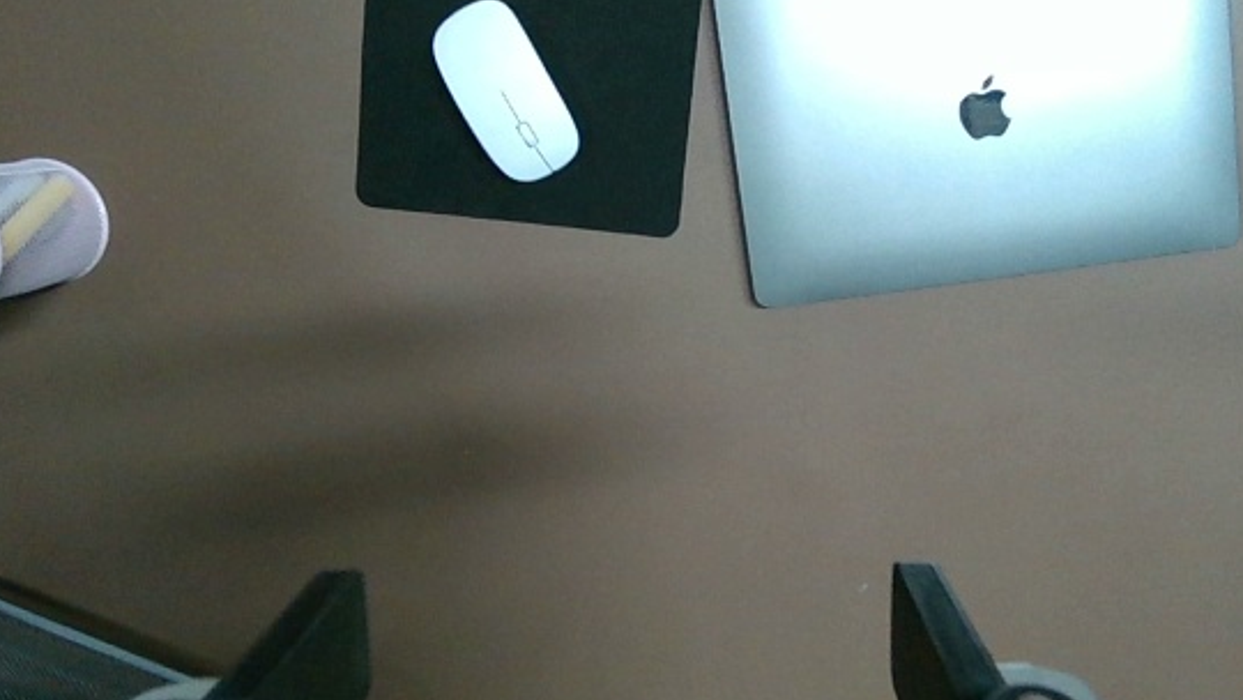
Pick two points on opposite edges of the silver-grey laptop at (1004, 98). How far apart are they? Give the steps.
True span ≈ 30.1 cm
Opposite edges: (734, 135), (1231, 68)
Apparent span = sqrt((1231 - 734)^2 + (135 - 68)^2) = 501 px
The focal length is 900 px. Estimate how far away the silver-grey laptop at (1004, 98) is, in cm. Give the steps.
Distance = focal length * true span / apparent span = 900 * 30.1 / 501 = 54.1 cm
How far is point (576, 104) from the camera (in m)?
0.55
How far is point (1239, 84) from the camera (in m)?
0.54
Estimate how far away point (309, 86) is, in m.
0.56
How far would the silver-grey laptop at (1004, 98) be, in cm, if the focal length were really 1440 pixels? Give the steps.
Distance = focal length * true span / apparent span = 1440 * 30.1 / 501 = 86.5 cm
